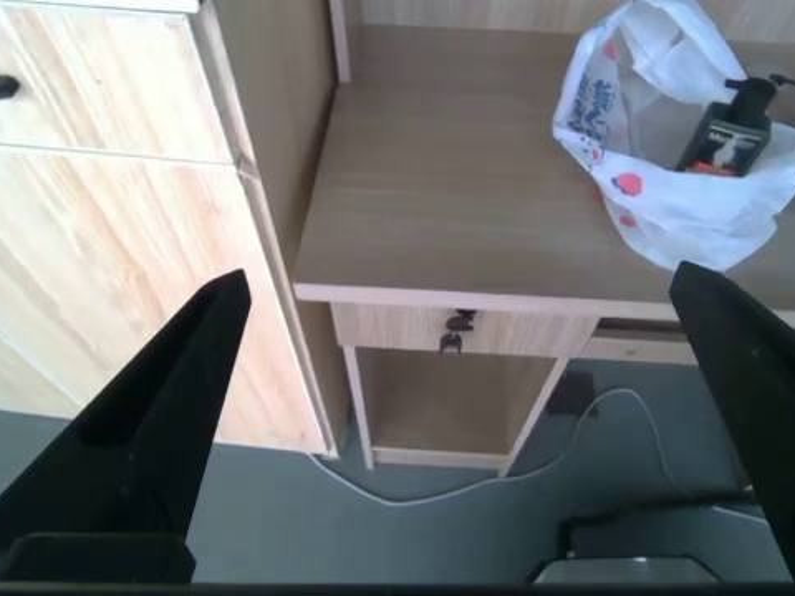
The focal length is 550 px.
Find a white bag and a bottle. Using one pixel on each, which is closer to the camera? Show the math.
White bag: at (651, 65), depth ≈ 64.6 cm
Bottle: at (732, 133), depth ≈ 53.7 cm
Compare the depths: 53.7 < 64.6
Closer: bottle
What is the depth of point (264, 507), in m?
1.113
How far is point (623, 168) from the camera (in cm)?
52.4
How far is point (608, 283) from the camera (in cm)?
54.3
